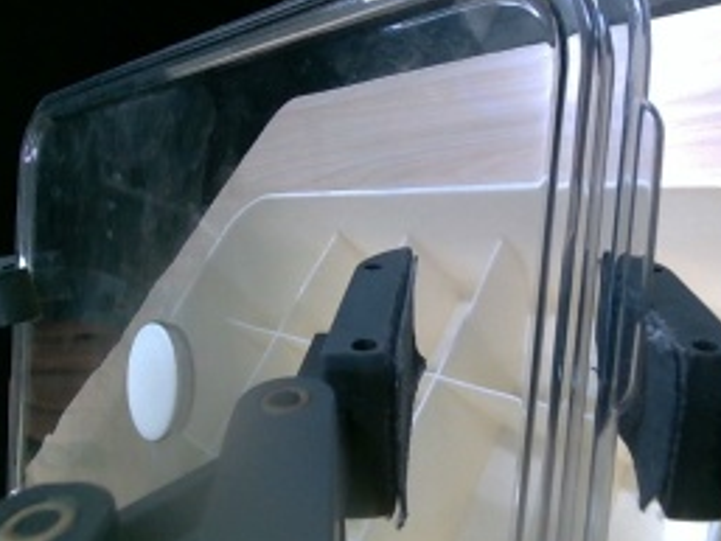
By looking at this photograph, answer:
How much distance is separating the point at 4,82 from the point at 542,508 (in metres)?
1.339

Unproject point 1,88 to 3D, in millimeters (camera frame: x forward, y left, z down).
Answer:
(1192, 634, -328)

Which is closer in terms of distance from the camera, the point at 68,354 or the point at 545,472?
the point at 545,472

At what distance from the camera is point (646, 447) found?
3.05 inches

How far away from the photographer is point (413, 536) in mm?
224

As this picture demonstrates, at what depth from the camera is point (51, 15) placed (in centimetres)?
120.7

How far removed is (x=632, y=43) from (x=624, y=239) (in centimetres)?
2.8

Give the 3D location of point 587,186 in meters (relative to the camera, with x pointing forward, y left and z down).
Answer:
(0.083, -0.032, -0.012)

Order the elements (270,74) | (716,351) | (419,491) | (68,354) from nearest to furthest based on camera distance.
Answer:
(716,351) < (270,74) < (419,491) < (68,354)

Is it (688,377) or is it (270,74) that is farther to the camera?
(270,74)

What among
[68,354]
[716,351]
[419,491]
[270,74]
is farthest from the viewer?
[68,354]

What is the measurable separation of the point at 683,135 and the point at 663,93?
36 millimetres

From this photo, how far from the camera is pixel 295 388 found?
71 millimetres

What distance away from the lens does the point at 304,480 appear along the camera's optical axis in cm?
5.6

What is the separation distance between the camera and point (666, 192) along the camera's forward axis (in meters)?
0.168

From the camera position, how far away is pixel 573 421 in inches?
3.33

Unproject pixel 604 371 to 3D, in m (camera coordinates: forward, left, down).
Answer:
(0.083, -0.035, 0.015)

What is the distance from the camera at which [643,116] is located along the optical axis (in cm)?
8.1

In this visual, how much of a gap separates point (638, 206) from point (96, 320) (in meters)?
0.259

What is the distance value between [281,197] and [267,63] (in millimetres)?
43

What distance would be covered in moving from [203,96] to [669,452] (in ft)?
0.640

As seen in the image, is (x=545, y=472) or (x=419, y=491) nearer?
(x=545, y=472)

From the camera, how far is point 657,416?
0.074 metres
